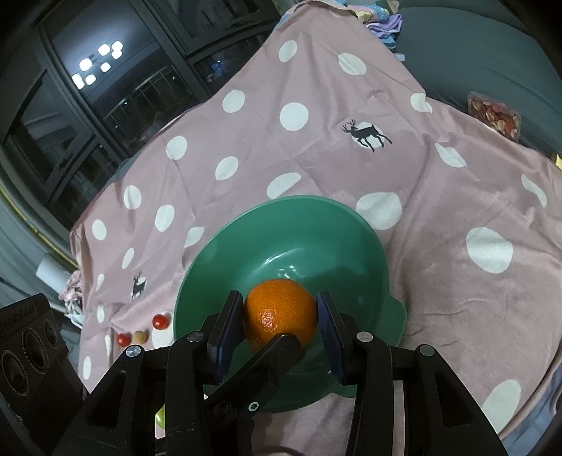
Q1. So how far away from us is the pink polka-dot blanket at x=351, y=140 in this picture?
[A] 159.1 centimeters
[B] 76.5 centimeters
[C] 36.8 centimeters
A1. C

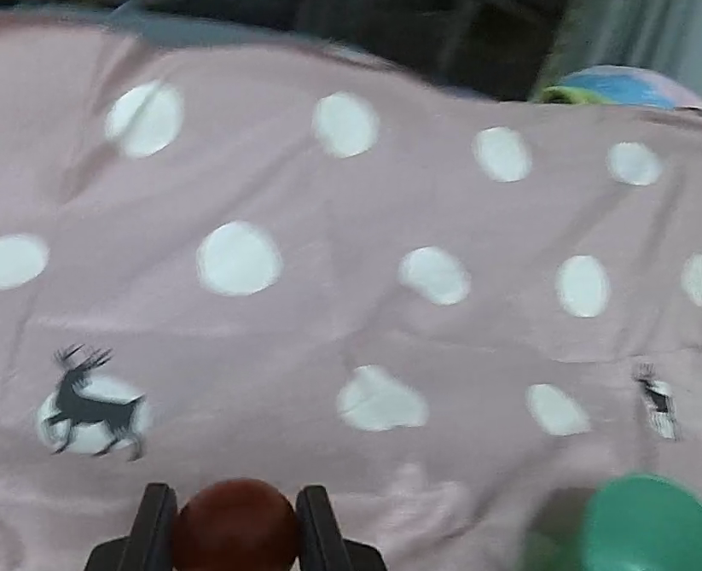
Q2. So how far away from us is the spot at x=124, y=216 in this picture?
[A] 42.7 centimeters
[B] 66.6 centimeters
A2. A

